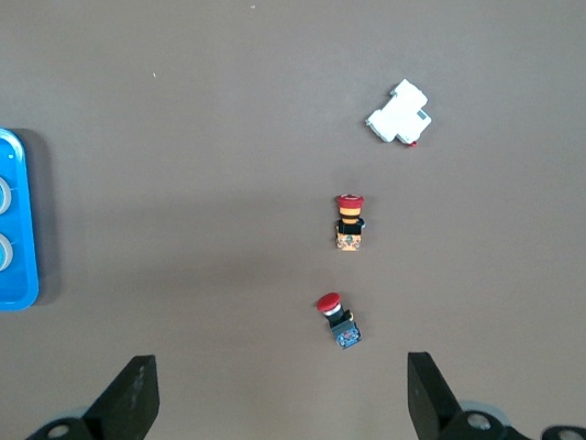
Query: Which one is more in the foreground, the spot at pixel <517, 325> or the spot at pixel <118, 383>?
(A) the spot at pixel <517, 325>
(B) the spot at pixel <118, 383>
Result: B
Query: Judging from the image, how far is the spot at pixel <118, 383> from the spot at pixel <140, 143>?
(A) 21.1 inches
(B) 9.7 inches
Result: A
Query: distance camera the spot at pixel <6, 191>
(A) 24.4 inches
(B) 13.2 inches
Result: A
